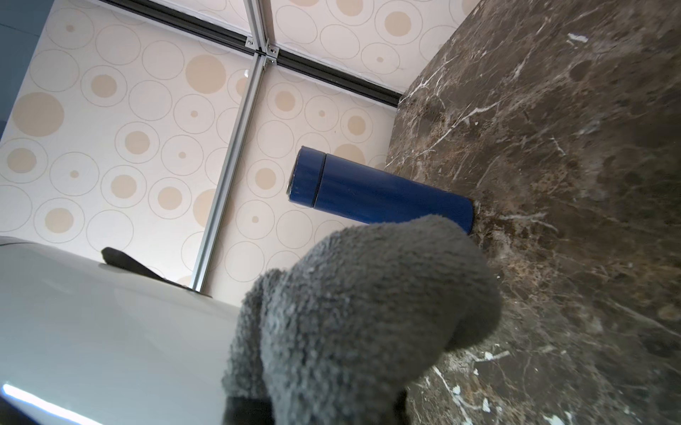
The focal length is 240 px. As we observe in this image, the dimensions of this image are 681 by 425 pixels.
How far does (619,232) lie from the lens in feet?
0.51

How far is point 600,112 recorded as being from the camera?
0.18 meters

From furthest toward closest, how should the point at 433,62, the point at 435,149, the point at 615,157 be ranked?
the point at 433,62
the point at 435,149
the point at 615,157

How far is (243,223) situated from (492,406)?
2.036 feet

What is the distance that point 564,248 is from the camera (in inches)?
7.27

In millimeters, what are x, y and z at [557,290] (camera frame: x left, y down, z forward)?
(-168, 57, 183)

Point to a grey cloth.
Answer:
(368, 313)

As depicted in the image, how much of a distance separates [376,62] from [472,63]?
1.084ft

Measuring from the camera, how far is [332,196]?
0.26 meters

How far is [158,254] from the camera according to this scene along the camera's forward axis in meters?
0.62

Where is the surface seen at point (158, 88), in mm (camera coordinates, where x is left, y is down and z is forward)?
(489, -309, 641)

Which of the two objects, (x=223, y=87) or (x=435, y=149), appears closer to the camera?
(x=435, y=149)

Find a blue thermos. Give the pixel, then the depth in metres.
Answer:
(382, 195), 0.270 metres

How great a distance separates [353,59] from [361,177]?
518mm

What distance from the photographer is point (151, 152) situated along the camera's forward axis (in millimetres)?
631

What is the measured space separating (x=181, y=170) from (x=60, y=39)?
423 millimetres

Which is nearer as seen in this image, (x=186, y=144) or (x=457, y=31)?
(x=457, y=31)

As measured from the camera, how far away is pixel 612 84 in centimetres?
17.9

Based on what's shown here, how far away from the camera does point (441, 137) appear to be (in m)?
0.41
